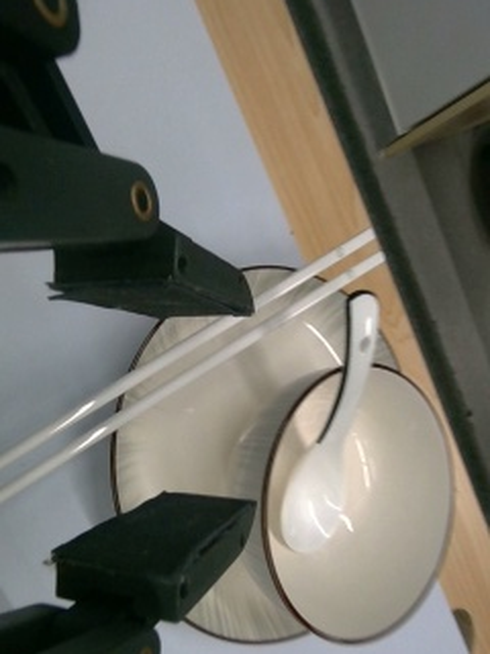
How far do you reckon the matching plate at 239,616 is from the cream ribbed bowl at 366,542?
Roughly 71 mm.
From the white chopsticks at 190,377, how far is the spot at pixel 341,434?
Just about 73 mm.
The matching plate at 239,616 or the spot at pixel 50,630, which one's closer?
The spot at pixel 50,630 is closest.
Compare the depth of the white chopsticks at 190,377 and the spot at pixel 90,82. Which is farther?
That's the spot at pixel 90,82.
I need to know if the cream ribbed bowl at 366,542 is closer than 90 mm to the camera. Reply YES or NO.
NO
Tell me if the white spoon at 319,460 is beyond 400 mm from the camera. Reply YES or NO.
NO
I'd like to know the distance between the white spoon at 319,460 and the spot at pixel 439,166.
They're about 1440 mm apart.
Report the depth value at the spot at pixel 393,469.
219 mm, roughly.
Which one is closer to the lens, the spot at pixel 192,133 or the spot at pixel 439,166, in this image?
That's the spot at pixel 192,133.
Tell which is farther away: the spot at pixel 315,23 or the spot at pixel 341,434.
Probably the spot at pixel 315,23.
